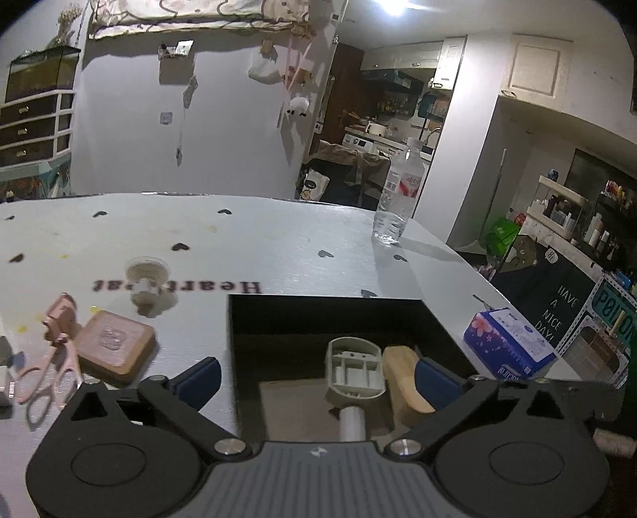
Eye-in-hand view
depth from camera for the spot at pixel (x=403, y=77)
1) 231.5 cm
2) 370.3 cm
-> 1)
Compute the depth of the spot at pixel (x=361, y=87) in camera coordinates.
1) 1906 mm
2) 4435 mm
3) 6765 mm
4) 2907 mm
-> 4)
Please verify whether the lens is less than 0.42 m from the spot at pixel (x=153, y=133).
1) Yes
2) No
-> 2)
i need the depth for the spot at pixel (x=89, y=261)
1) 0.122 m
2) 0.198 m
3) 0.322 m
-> 3)
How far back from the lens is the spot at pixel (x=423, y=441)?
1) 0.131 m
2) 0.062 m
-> 2)
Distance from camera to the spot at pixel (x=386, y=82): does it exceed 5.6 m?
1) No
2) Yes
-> 1)
